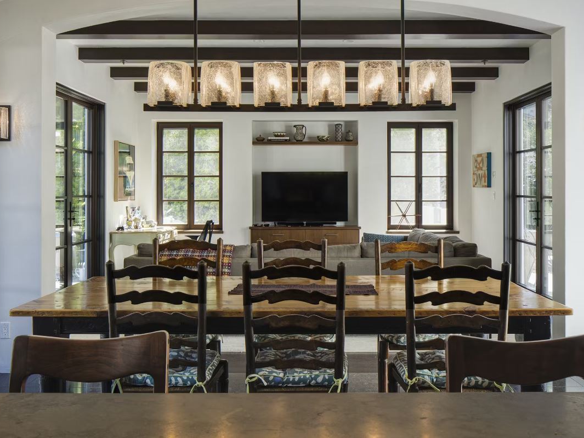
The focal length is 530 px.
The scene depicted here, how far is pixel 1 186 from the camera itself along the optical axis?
3821 millimetres

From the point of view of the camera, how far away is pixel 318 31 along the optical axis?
4.68m

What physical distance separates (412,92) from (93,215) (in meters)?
4.39

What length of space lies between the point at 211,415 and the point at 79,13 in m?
3.72

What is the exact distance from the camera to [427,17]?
4.64 m

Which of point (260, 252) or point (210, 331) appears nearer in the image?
point (210, 331)

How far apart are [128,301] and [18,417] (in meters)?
1.72

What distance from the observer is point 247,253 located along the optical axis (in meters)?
4.49

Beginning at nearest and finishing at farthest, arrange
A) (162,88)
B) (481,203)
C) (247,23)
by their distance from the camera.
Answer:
1. (162,88)
2. (247,23)
3. (481,203)

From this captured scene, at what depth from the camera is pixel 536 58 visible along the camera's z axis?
5461mm

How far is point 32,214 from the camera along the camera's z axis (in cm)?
382

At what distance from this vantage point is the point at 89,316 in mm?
2408

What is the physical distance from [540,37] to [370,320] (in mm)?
3299

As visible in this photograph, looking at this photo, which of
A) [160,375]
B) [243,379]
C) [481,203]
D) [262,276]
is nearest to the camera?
[160,375]

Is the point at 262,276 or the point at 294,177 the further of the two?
the point at 294,177

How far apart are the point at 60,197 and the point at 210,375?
3627mm

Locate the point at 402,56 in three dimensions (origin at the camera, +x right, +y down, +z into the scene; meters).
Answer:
(0.61, -0.90, 2.94)

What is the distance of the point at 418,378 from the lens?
2.24m

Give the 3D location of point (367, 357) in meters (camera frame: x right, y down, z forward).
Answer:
(0.59, 1.09, 4.16)

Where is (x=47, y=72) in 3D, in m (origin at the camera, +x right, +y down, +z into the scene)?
(-1.78, -1.07, 3.90)

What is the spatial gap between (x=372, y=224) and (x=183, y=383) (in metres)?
6.25

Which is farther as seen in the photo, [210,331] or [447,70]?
[447,70]

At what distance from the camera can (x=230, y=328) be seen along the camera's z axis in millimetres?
2435
